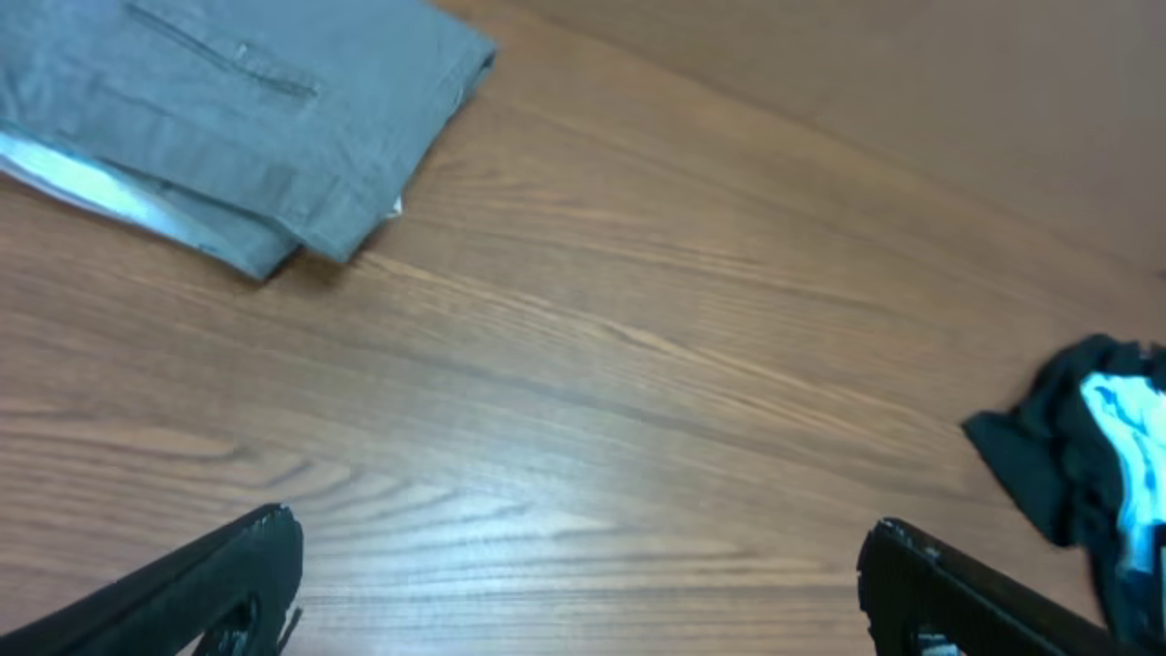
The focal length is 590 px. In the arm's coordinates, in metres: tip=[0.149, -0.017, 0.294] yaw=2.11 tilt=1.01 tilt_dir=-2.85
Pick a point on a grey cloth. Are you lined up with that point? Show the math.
Grey cloth: at (257, 110)
Where the gripper would land if it went straight down: (388, 624)
Offset right in the picture ≈ -0.140 m
Offset up in the picture ≈ 0.303 m
Picture right, in the arm's axes = (cos(yaw), sin(yaw)) = (cos(2.11), sin(2.11)) = (-0.513, 0.858)
Picture up, in the arm's axes = (-sin(yaw), cos(yaw)) = (-0.858, -0.513)
Move = offset right * picture right + offset up * picture up = -0.140 * (-0.513, 0.858) + 0.303 * (-0.858, -0.513) = (-0.188, -0.276) m
Target = tip + move = (0.149, -0.017) + (-0.188, -0.276) = (-0.039, -0.293) m
Length of the move = sqrt((-0.188)^2 + (-0.276)^2) = 0.334 m
Lined up (within 0.02 m)? 0.334 >= 0.02, so no
